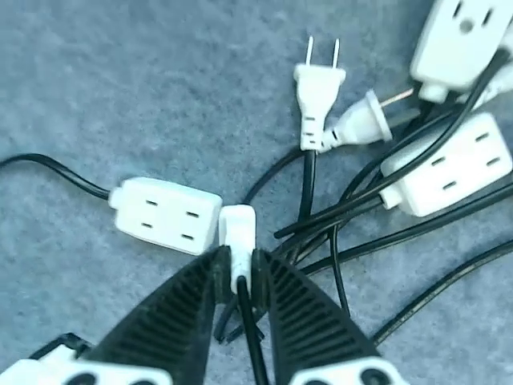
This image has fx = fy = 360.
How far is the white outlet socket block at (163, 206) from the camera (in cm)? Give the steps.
Physical size ≈ 3.5 cm
Edges: (153, 243), (171, 182)
Size in the image = √((171 − 153)² + (243 − 182)²) = 64 px
Distance from the camera = focal length × physical size ÷ size in the image = 360 × 3.5 ÷ 64 = 19.7 cm
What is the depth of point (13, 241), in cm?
23.3
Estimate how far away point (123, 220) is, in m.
0.199
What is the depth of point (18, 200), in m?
0.229
